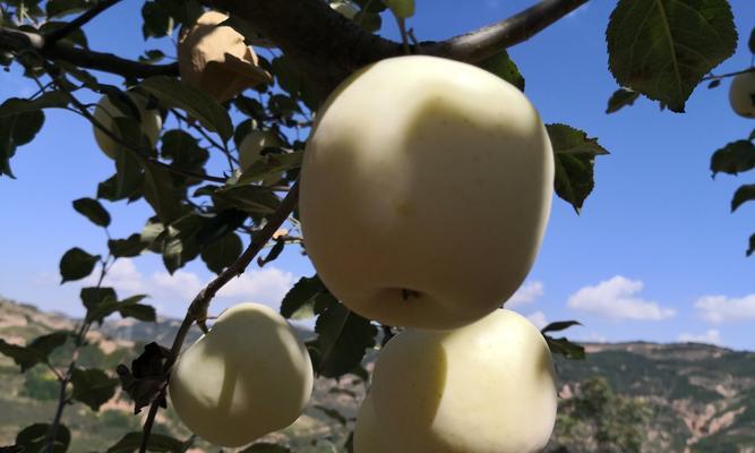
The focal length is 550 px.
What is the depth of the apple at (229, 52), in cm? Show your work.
Edge pixels: (203, 13), (258, 86)
Physical span ~ 6.2 cm
Apparent span = sqrt((258 - 203)**2 + (86 - 13)**2) = 91 px
Depth = focal length * physical span / apparent span = 550 * 6.2 / 91 = 37.5 cm
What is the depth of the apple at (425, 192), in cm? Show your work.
Edge pixels: (428, 56), (428, 329)
Physical span ~ 6.4 cm
Apparent span = 329 - 56 = 273 px
Depth = focal length * physical span / apparent span = 550 * 6.4 / 273 = 12.9 cm
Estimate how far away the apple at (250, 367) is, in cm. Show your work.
Edge pixels: (189, 430), (292, 327)
Physical span ~ 7.7 cm
Apparent span = sqrt((292 - 189)**2 + (430 - 327)**2) = 146 px
Depth = focal length * physical span / apparent span = 550 * 7.7 / 146 = 29.0 cm
